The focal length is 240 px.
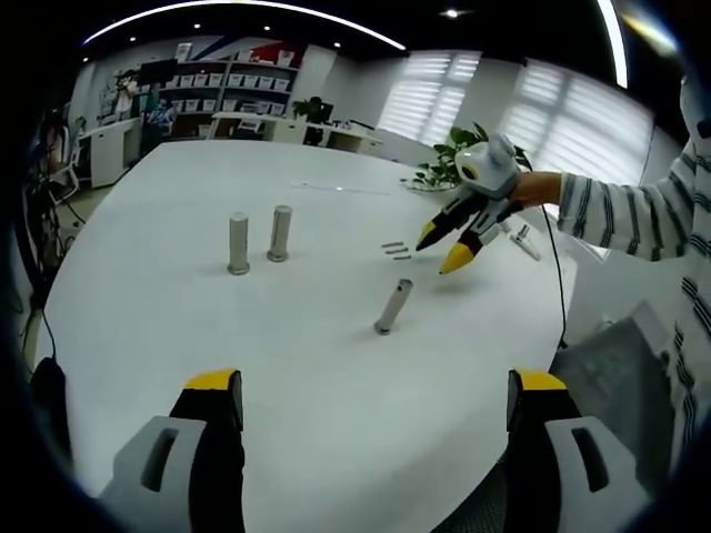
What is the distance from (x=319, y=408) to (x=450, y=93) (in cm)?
372.5

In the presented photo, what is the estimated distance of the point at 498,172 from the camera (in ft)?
0.804

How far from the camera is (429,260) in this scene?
1.318 ft

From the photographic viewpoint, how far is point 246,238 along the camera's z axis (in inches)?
8.50

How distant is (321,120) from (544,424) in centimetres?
387.9

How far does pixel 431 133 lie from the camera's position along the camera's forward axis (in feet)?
9.567

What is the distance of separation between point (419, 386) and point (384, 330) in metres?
0.068

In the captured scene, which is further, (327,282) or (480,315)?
(480,315)

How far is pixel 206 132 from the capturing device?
3.170 m

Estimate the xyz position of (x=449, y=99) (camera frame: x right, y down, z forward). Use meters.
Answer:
(1.100, -2.444, 2.561)

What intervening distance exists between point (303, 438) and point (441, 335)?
0.614ft

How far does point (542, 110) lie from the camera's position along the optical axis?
1.597 meters

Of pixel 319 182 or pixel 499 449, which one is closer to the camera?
pixel 499 449

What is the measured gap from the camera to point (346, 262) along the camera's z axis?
0.315 metres

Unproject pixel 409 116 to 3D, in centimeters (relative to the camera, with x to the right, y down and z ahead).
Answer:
(61.0, -252.4, 319.8)

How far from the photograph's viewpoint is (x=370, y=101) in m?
3.885

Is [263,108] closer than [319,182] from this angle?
No

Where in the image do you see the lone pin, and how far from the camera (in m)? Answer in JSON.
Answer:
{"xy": [391, 307], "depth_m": 0.217}
